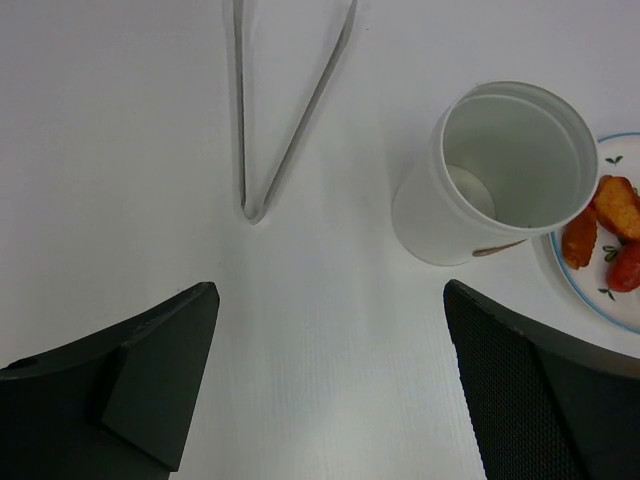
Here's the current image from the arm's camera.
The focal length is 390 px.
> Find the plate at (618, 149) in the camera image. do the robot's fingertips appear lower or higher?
In the camera image, the robot's fingertips appear lower than the plate at (618, 149).
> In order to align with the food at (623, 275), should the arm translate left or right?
Right, judging by the image.
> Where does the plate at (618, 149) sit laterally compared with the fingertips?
30 centimeters right to line up with the plate at (618, 149).
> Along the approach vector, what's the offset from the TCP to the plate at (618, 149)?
Looks like 25 centimeters.
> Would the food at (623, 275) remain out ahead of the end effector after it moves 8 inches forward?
no
